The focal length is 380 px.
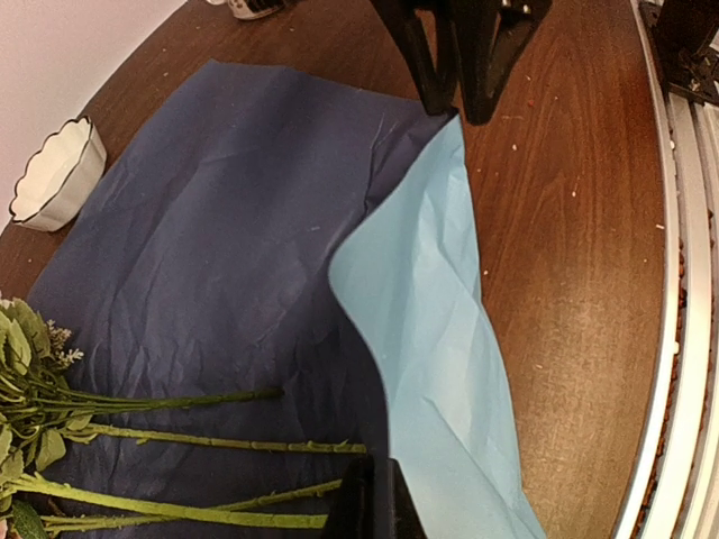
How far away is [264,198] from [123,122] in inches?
10.73

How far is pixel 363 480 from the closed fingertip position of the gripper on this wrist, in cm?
1.4

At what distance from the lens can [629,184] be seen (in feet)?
0.727

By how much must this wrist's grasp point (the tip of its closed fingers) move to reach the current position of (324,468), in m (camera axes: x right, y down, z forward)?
(-0.025, 0.049, 0.094)

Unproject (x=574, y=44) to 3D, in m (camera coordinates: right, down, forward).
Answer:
(0.205, -0.236, 0.288)

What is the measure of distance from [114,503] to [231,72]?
1.308 feet

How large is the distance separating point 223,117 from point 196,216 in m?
0.111

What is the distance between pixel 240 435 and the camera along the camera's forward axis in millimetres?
202

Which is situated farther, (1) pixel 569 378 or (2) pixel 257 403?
(2) pixel 257 403

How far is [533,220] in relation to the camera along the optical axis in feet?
0.736

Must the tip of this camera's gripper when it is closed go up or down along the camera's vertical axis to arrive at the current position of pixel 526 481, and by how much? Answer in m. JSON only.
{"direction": "down", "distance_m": 0.052}

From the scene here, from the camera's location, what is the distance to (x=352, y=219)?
0.245 m

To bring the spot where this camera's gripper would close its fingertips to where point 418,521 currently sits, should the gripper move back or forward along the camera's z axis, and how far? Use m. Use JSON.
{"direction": "back", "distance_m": 0.029}

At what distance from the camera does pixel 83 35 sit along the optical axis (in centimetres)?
38.1

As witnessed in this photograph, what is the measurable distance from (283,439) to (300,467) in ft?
0.062

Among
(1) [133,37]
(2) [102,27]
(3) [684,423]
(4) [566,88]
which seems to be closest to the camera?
(3) [684,423]

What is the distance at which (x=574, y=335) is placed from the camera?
19.3 cm

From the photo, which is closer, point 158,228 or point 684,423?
point 684,423

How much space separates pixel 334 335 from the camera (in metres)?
0.217

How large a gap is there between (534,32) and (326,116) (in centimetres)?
18.4

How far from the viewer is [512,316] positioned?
204 millimetres

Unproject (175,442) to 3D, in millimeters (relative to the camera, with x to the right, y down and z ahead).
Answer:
(-123, 104, 206)

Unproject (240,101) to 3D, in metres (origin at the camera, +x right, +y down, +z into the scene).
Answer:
(-0.120, -0.169, 0.316)

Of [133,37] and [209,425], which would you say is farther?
[133,37]

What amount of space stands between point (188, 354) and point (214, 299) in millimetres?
41

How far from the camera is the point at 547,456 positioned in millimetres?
171

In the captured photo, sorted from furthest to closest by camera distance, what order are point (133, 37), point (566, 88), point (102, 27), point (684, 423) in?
point (133, 37) → point (102, 27) → point (566, 88) → point (684, 423)
